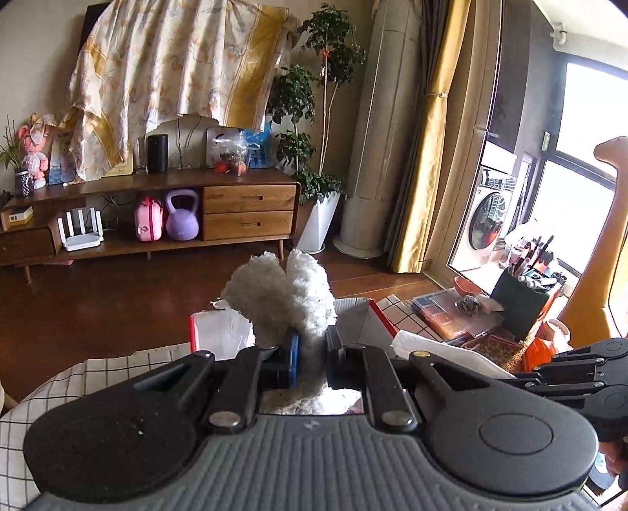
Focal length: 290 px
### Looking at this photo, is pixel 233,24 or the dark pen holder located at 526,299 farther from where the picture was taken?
pixel 233,24

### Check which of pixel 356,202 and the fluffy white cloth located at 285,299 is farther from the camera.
pixel 356,202

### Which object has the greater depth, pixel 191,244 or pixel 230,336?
pixel 191,244

